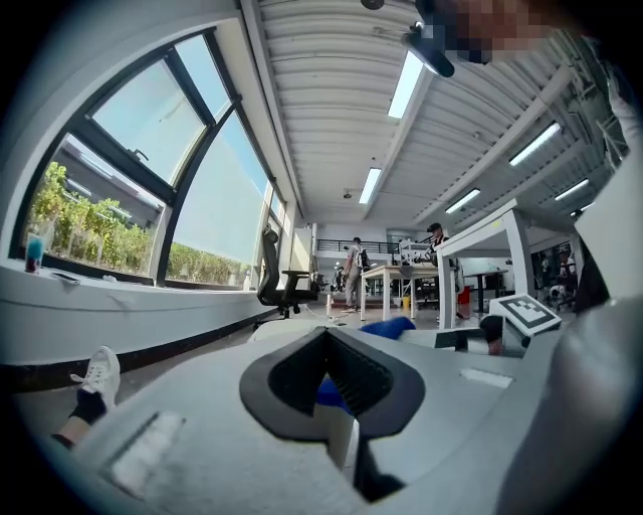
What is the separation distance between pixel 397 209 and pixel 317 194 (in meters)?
2.374

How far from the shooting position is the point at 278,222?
323.6 cm

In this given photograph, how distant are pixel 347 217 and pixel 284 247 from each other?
2.285 m

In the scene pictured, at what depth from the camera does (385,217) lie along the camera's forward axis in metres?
4.655

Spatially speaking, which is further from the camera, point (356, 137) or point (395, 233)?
point (395, 233)

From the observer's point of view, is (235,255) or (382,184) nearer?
(235,255)

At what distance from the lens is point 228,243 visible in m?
1.669

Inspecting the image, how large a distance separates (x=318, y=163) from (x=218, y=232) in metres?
2.256

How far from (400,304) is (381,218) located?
8.783 ft

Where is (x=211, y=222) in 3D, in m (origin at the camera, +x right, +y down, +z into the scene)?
(-1.158, -0.311, 1.349)

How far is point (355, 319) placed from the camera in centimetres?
224.6

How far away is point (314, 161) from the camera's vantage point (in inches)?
105.88

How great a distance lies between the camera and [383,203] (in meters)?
3.956

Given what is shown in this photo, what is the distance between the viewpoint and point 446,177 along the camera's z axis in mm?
2593

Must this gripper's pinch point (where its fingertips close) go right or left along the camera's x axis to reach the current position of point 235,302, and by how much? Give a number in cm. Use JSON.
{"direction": "left", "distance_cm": 84.4}

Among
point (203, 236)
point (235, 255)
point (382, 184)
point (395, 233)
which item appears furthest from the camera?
point (395, 233)

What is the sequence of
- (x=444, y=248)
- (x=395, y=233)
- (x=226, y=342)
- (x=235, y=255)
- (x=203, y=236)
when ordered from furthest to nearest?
(x=395, y=233)
(x=235, y=255)
(x=203, y=236)
(x=226, y=342)
(x=444, y=248)

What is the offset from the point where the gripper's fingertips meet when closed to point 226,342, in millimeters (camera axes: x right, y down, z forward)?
(-769, 649, 862)

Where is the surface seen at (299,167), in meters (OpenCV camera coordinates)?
(-0.489, -1.750, 2.859)

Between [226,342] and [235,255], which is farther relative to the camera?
[235,255]

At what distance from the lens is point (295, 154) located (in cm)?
251.8

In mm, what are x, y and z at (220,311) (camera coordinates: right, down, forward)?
(-844, 478, 1061)

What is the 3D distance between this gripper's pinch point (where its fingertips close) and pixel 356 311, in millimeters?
3289

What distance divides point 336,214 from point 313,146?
2.494 meters

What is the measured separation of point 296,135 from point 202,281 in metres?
2.472

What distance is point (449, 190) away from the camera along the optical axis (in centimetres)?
288.8

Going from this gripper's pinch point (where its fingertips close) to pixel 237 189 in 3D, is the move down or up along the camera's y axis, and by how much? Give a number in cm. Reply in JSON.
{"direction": "up", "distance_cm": 88.6}
